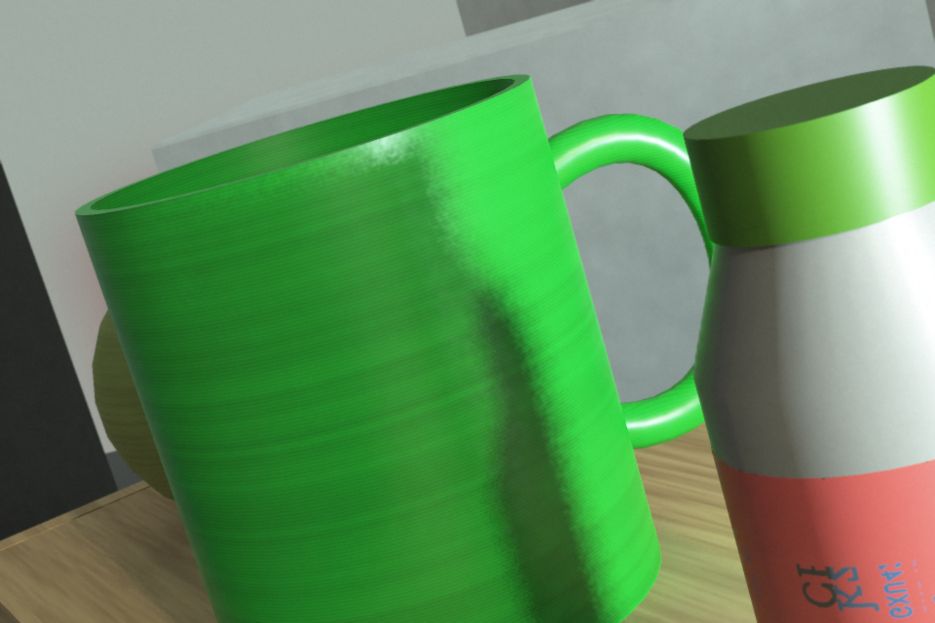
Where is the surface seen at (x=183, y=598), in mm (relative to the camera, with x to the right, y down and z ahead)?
(-68, 69, 359)

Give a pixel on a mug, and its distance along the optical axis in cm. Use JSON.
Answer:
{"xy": [393, 364], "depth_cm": 25.4}

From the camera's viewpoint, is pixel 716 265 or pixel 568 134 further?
pixel 568 134

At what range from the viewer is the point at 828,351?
16.6 cm

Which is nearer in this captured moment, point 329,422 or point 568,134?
point 329,422

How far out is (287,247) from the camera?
0.249 metres

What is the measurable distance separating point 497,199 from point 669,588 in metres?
0.084

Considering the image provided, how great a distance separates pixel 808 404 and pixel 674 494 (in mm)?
170

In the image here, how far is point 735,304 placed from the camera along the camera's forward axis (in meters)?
0.175

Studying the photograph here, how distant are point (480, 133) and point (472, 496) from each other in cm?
6.3

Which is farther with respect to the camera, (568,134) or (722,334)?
(568,134)

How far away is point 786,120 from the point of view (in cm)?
16.8

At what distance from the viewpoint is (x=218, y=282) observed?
0.829 ft

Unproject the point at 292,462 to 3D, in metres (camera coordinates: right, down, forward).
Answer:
(-0.030, 0.026, 0.259)

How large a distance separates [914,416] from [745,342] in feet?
0.068

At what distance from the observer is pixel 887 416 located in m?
0.164

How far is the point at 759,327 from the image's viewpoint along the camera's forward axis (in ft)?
0.562

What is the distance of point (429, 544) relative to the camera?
26.1cm
